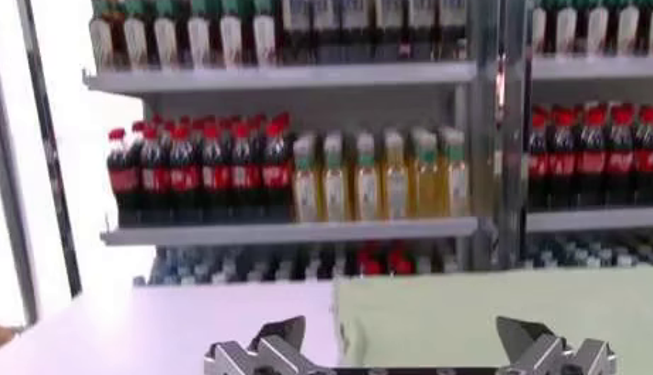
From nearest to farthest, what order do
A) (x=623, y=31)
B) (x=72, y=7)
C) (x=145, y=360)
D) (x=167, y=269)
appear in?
(x=145, y=360) < (x=623, y=31) < (x=167, y=269) < (x=72, y=7)

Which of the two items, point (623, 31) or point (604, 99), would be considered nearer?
point (623, 31)

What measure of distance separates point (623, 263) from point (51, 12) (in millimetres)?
1971

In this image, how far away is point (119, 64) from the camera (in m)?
1.158

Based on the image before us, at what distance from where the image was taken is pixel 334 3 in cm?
109.0

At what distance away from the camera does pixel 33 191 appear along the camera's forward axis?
1.900 meters

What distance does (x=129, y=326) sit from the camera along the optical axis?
0.513 metres

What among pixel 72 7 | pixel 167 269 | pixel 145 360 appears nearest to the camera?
pixel 145 360

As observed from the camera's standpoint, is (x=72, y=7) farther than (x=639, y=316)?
Yes

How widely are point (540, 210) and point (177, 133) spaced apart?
907 millimetres

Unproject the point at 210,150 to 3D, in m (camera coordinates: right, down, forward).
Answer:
(-0.270, -0.085, 1.142)

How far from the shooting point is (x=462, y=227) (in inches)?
43.20

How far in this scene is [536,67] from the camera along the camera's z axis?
1036 millimetres

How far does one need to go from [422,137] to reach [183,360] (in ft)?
2.681

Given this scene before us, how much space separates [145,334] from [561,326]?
0.425 meters

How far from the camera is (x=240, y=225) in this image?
116.1 centimetres

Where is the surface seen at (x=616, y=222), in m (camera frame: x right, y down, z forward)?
(0.715, 0.085, 1.076)

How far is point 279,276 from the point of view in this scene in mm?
1238

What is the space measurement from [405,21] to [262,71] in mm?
353

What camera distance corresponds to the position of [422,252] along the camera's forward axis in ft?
4.338

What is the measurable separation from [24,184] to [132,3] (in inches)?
44.09

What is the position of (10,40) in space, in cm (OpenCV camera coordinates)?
(-111.3, -51.9, 180.2)

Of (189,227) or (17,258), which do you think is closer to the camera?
(189,227)
